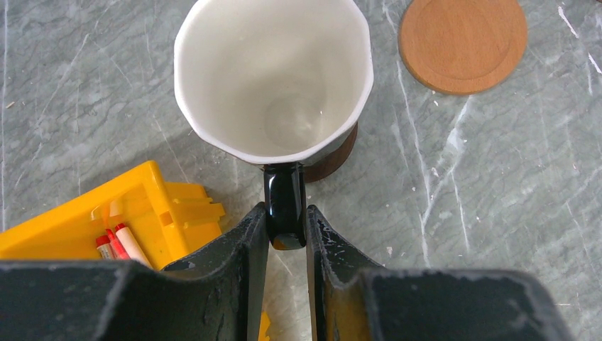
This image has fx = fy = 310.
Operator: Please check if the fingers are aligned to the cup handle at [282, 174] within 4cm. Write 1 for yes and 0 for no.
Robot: 1
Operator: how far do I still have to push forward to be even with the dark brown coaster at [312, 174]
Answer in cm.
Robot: Approx. 6.4cm.
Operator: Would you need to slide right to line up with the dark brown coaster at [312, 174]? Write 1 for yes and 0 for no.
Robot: 1
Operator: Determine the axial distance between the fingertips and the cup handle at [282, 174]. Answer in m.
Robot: It's 0.008m.
